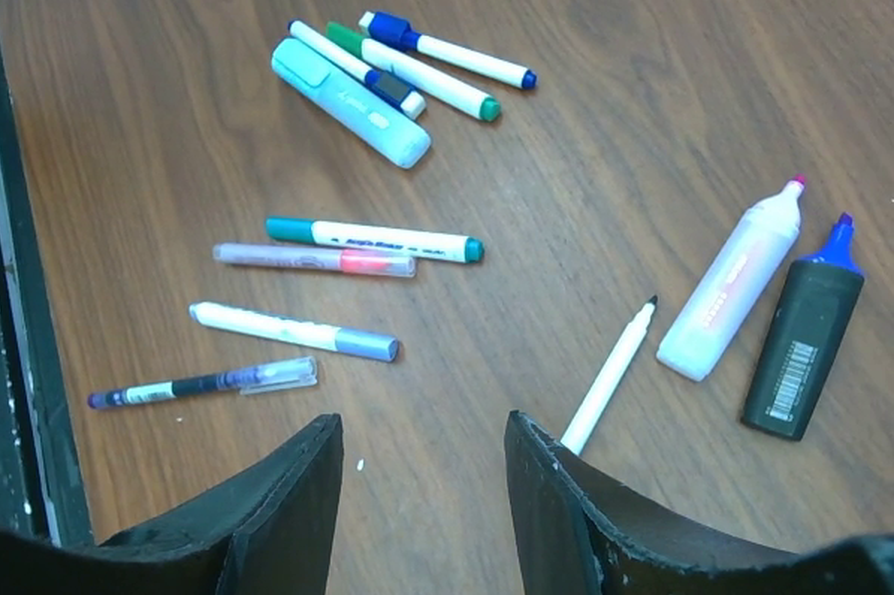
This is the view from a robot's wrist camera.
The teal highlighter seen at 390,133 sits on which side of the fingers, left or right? left
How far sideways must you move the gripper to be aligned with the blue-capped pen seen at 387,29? left by 2.1 cm
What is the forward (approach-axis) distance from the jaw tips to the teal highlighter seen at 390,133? 21.0 cm
